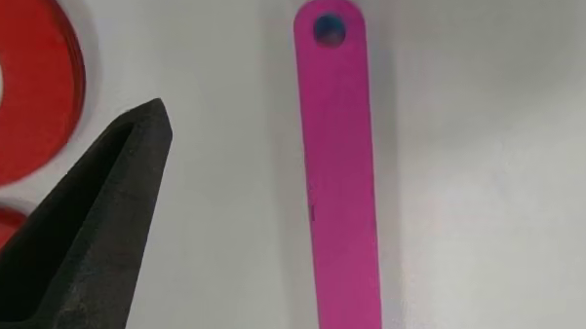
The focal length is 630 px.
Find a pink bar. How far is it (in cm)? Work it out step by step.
Pixel: (333, 81)
Edges: (308, 201), (374, 197)
Apparent size = √((374 − 308)² + (201 − 197)²) = 66 px
Real size ≈ 1.9 cm
Depth = focal length × real size ÷ apparent size = 630 × 1.9 ÷ 66 = 18.1 cm
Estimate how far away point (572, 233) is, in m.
0.201
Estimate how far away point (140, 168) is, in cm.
10.7
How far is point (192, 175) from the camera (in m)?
0.192
